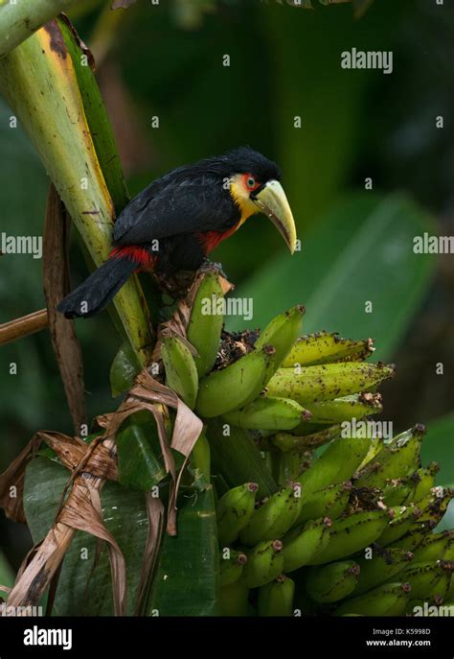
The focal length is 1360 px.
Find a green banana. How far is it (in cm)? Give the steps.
Location: (327, 381)
Edges: (267, 388), (393, 373)
Size in the image = sqrt((393 - 267)^2 + (388 - 373)^2) = 127 px
Actual size: about 16.0 cm
Distance from the camera = focal length * actual size / size in the image = 1360 * 16.0 / 127 = 171.3 cm
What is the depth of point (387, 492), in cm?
178.5
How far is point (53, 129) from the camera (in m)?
1.593
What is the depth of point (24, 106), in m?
1.591
